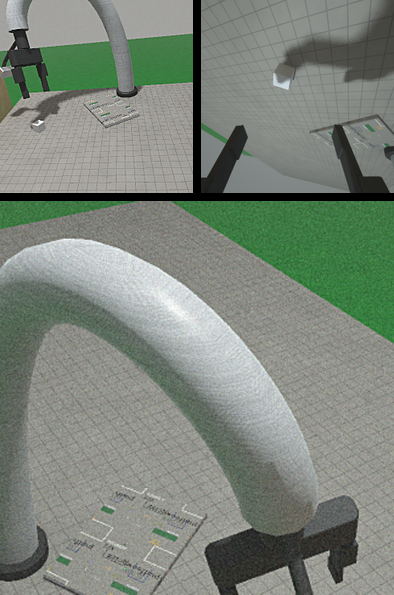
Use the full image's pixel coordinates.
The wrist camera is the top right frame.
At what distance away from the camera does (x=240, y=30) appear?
0.614 feet

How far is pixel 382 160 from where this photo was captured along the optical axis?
417mm

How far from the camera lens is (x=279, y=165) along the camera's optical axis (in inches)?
37.24

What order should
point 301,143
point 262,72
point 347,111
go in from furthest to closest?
point 301,143
point 347,111
point 262,72

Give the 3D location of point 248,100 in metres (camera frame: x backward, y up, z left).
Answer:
(-0.337, -0.012, 0.139)

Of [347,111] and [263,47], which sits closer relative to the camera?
[263,47]

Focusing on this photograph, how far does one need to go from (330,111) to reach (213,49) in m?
0.279

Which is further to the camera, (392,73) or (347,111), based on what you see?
(347,111)

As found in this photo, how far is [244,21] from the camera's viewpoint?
17.6 centimetres

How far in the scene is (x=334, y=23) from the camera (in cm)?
15.0

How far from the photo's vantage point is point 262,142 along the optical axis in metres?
0.601

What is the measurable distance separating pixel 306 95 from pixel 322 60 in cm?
9.3

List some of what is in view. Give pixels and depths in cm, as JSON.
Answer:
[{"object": "block", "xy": [283, 76], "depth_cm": 19.7}, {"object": "book", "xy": [359, 133], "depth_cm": 30.7}]

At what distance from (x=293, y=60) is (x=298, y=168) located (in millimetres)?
897

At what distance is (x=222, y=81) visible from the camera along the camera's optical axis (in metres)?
0.300

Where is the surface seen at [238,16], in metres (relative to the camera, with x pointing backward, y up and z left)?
(-0.172, 0.118, 0.087)

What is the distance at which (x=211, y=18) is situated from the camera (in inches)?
7.24

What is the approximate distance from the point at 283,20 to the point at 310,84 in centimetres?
11.8
